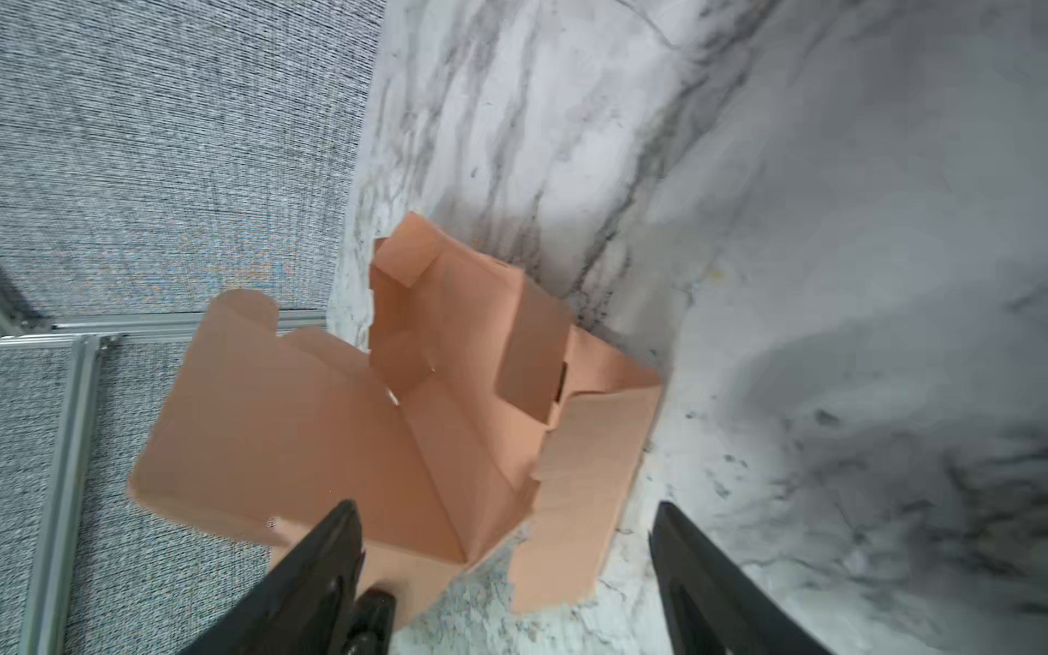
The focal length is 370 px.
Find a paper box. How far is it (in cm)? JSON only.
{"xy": [478, 428], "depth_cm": 23.4}
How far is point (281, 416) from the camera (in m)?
0.166
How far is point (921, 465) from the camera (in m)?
0.084
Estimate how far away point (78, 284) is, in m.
0.604
